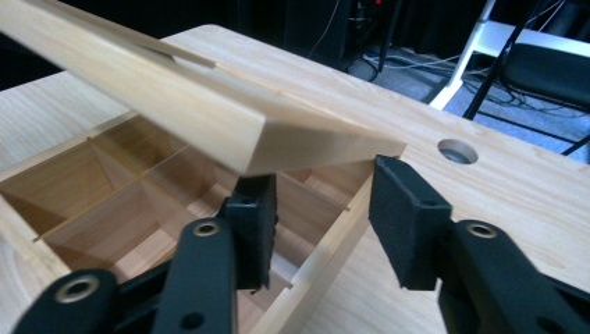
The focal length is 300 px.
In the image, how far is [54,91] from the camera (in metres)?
0.42

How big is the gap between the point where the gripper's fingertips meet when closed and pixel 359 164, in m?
0.17

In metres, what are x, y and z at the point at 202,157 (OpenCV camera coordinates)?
(-0.084, -0.008, 0.275)

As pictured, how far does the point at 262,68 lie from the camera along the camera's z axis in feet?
1.68

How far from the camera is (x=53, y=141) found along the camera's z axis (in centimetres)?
35.2

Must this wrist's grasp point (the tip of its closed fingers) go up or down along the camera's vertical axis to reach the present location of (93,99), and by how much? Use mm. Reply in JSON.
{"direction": "up", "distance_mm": 100}

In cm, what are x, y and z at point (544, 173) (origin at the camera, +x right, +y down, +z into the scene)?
(30.3, 0.8, 36.3)

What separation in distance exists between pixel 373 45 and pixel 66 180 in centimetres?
194.6

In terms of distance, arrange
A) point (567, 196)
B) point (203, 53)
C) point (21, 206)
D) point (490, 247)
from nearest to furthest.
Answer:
point (490, 247) → point (21, 206) → point (567, 196) → point (203, 53)

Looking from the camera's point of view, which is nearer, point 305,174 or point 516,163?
point 305,174

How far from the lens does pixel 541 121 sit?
153.6 cm

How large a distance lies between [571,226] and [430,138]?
0.17m

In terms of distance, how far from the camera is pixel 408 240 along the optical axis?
7.6 centimetres

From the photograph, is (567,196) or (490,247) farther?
(567,196)

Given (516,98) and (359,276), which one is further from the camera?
(516,98)

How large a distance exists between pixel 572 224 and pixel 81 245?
44.5 cm

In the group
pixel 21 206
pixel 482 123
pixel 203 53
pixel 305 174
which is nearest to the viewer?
pixel 21 206

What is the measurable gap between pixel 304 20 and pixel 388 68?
0.67 m

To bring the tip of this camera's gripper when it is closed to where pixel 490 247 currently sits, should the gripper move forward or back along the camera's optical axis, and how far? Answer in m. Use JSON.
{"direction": "back", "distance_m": 0.051}

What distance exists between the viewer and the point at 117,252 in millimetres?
241

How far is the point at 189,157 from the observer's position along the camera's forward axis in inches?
10.35

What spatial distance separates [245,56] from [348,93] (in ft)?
0.68

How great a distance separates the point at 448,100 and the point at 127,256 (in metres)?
1.71

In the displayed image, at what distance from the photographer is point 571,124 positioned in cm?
153.6

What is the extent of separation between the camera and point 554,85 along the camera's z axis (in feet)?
2.95

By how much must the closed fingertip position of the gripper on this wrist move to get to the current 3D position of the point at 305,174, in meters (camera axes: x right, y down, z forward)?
(0.002, 0.002, 0.198)

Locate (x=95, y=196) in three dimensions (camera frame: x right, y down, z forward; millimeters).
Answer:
(-184, 28, 278)
